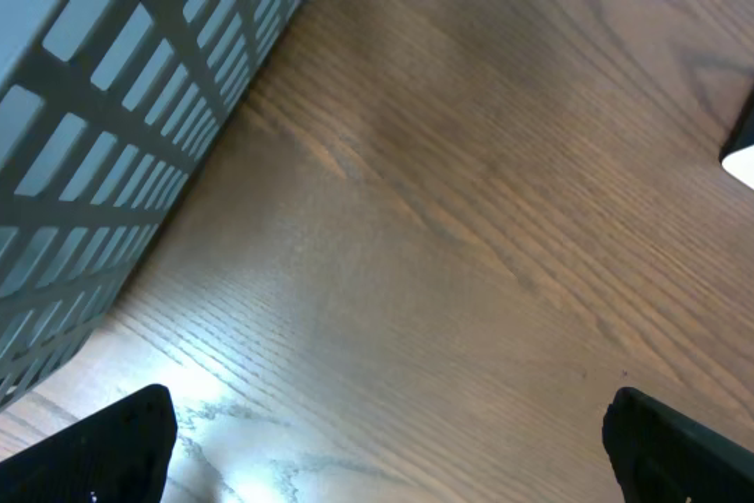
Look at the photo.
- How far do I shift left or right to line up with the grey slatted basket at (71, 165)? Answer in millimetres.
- left: 100 mm
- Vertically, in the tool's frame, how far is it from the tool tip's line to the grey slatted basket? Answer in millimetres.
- up: 34 mm
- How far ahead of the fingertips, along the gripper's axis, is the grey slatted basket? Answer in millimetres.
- about 70 mm
